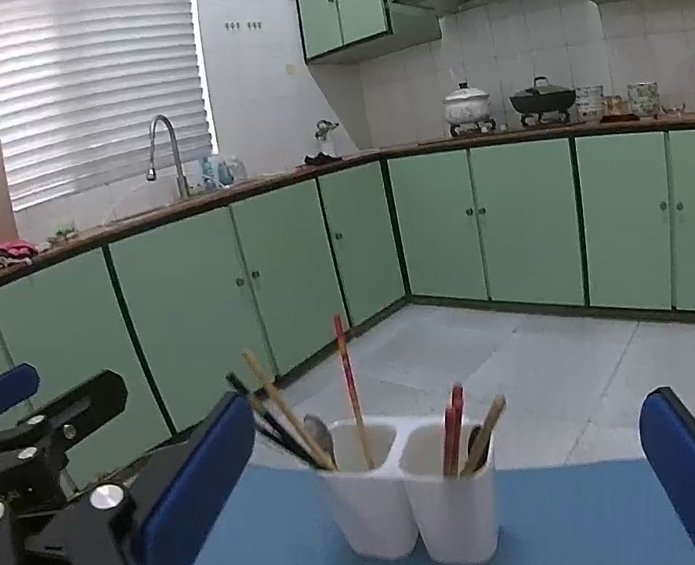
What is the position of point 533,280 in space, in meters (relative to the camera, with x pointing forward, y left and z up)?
(1.937, -0.784, 0.002)

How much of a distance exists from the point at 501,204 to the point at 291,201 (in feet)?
2.838

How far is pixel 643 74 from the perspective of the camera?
1718 millimetres

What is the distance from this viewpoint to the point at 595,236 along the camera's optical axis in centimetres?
166.5

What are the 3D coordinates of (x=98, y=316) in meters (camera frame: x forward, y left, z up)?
(1.386, 0.802, -0.114)

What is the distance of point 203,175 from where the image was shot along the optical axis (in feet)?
7.123

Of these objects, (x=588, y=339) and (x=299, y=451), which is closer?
(x=299, y=451)

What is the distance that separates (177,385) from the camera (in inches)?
62.58

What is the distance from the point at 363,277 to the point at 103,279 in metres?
1.203

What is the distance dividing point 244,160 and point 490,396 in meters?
1.625

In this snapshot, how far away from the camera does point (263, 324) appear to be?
5.984 ft

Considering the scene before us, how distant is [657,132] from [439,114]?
139.9cm

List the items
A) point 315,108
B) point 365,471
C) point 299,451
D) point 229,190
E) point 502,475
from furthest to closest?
point 315,108 → point 229,190 → point 502,475 → point 365,471 → point 299,451

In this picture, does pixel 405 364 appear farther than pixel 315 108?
No

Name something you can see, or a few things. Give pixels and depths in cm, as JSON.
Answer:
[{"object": "grey spoon", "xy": [318, 433], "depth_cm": 41.1}]

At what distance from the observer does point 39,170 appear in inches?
64.37

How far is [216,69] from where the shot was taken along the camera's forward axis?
7.114ft

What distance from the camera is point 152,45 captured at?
1915 mm
